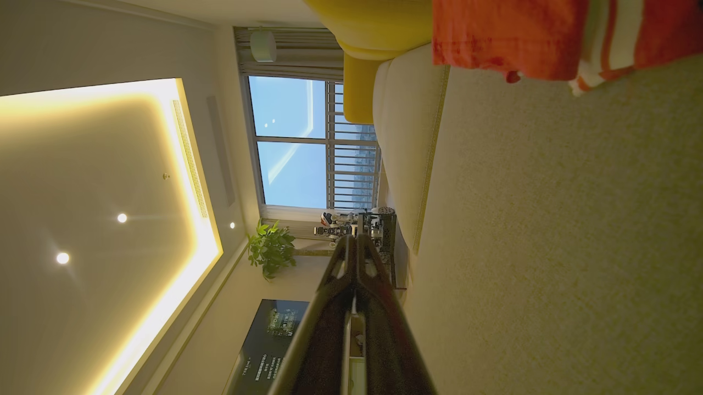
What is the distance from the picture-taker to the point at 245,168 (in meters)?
4.115

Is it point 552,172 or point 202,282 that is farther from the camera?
point 202,282

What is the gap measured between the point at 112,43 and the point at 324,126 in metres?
2.516

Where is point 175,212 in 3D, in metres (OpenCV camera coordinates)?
(-2.080, -0.086, 3.162)

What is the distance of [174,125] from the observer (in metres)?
3.016

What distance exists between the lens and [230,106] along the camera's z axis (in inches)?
144.70

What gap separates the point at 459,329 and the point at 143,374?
3.304m

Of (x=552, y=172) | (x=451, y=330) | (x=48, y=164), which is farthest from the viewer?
(x=48, y=164)

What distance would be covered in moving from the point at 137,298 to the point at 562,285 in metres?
3.439

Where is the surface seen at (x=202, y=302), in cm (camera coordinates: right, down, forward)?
(-188.6, 104.5, 338.8)

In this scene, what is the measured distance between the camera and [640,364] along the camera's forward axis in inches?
4.46

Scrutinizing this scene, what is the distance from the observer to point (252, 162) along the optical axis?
13.495ft

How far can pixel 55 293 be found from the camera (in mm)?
1833

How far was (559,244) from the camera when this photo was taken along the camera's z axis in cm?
15.6

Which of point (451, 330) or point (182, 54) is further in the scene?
point (182, 54)

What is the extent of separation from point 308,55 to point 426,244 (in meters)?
3.669

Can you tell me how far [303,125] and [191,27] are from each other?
1720mm

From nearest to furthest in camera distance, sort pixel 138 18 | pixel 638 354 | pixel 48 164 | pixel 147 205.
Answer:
pixel 638 354, pixel 48 164, pixel 138 18, pixel 147 205

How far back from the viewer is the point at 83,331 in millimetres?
2070

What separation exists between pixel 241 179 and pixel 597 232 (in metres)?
4.518

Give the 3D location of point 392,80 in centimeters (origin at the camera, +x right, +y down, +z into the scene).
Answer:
(18.4, -62.6, 121.3)

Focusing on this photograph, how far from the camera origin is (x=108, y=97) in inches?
85.48

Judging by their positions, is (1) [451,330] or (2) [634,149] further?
(1) [451,330]
